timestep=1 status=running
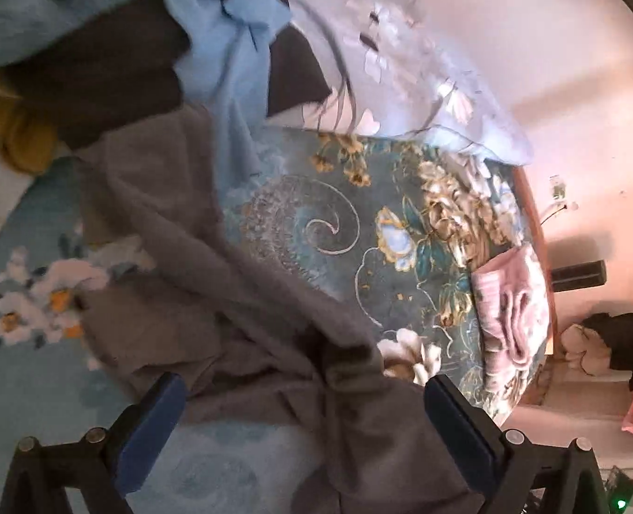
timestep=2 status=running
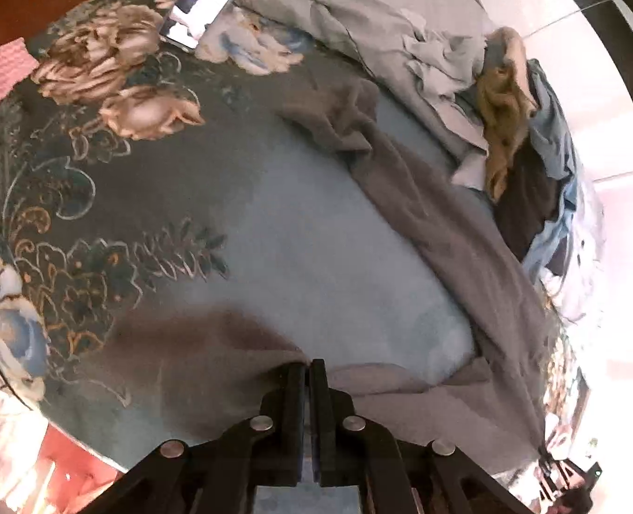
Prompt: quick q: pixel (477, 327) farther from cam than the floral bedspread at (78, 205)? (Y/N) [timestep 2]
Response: Y

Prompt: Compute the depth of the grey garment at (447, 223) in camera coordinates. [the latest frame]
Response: 40.5 cm

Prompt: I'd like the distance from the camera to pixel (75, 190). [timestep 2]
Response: 22.3 cm

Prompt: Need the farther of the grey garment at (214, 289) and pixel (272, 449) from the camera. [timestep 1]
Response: pixel (272, 449)

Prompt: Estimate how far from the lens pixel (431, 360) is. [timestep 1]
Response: 35.5 cm

